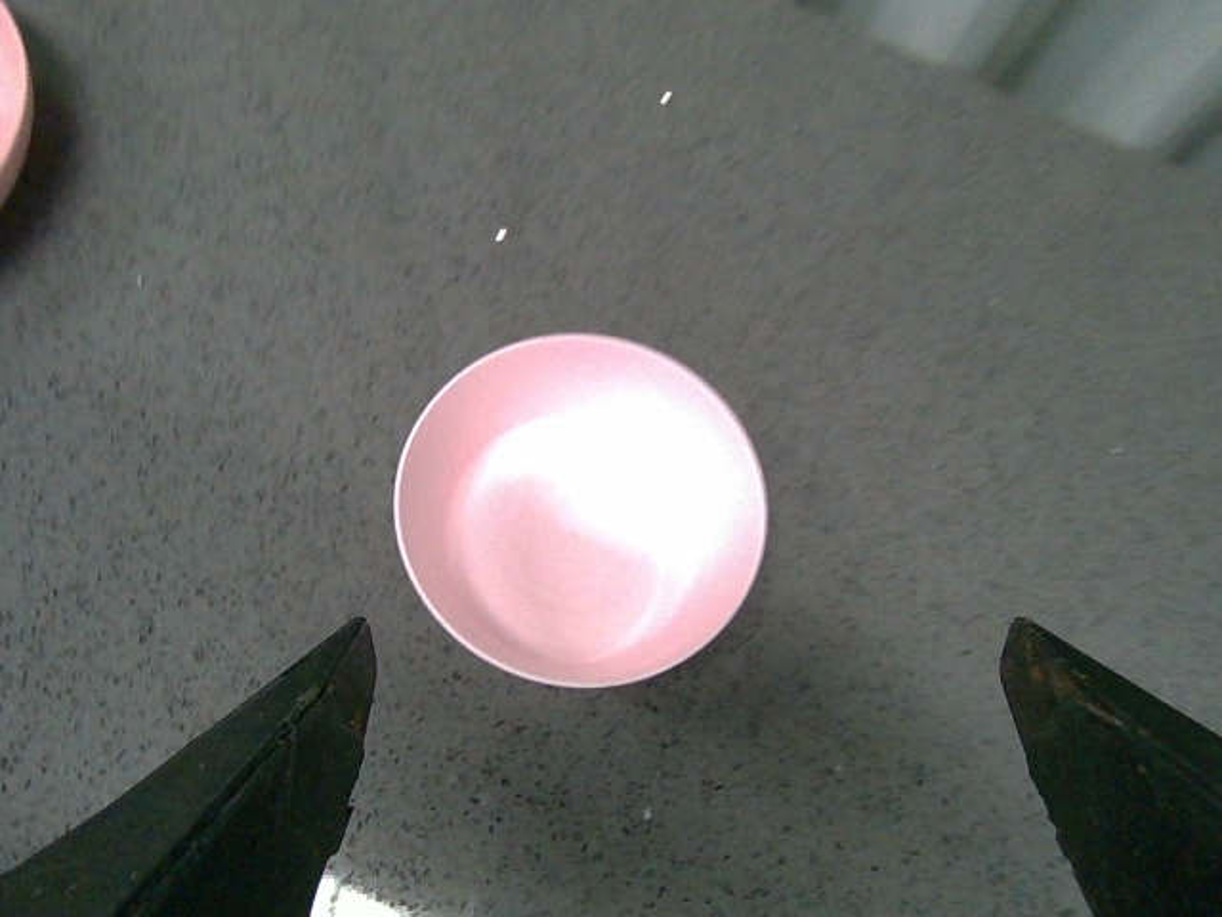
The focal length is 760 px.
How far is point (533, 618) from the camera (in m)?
0.271
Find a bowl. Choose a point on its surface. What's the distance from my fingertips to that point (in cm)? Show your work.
Where the fingertips would meet: pixel (671, 638), depth ≈ 10.0 cm
Bowl: pixel (583, 501), depth ≈ 29.3 cm
Forward = object depth - fingertip depth = 29.3 - 10.0 = 19.3 cm
Right of the fingertips ≈ -1.9 cm
Down from the fingertips ≈ -1.0 cm
Total distance = √(forward² + right² + down²) = √(19.3² + (-1.9)² + (-1.0)²) = 19.4 cm
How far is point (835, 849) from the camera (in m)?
0.258
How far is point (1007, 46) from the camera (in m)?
0.438
